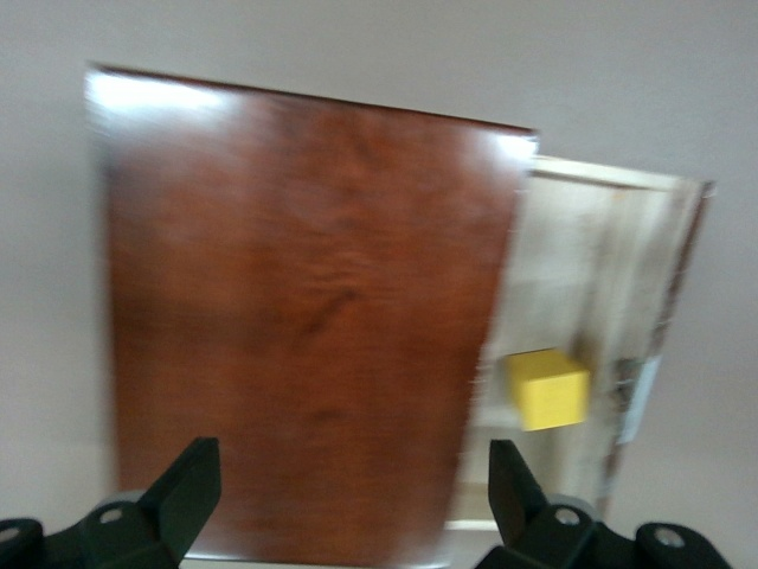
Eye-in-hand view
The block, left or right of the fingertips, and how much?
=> Right 15.6 cm
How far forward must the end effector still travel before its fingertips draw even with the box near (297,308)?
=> About 13.7 cm
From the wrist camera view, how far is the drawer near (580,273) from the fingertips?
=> About 44.1 cm
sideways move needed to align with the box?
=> Left 4.5 cm
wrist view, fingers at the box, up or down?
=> Up
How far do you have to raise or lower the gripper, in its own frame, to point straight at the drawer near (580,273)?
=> Up 4.9 cm
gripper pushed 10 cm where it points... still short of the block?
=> Yes
